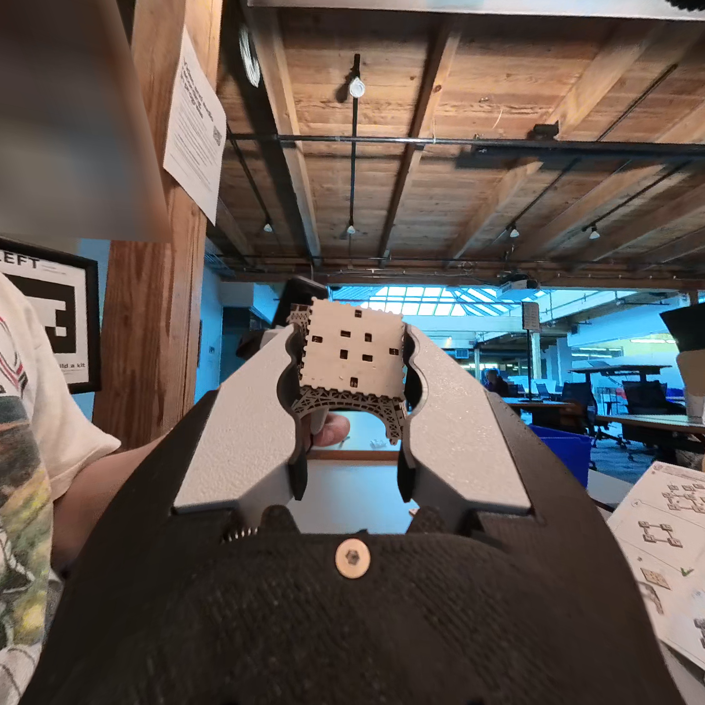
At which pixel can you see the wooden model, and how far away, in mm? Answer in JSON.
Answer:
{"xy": [353, 354], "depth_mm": 135}

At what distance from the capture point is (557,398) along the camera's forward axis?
166.86 inches

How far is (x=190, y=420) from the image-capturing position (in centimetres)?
8.0

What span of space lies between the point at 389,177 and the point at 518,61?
156.5cm

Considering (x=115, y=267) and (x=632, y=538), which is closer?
(x=632, y=538)

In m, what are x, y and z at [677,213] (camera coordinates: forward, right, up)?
(3.976, 4.371, 1.863)

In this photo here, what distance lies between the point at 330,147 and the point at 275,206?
1.369 meters

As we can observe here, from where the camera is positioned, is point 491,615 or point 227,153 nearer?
point 491,615

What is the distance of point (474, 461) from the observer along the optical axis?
70mm

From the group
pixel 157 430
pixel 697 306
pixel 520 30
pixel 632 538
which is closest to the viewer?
pixel 632 538

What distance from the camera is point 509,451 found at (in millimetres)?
73

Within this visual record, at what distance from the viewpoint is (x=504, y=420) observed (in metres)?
0.081

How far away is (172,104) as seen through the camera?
2.598 feet

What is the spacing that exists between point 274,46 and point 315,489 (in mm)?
2764

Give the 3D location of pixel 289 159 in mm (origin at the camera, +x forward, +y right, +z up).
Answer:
(3010, -645, 1964)

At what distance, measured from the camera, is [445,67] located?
6.891ft

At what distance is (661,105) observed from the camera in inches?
105.77

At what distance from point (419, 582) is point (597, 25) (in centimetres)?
354.8
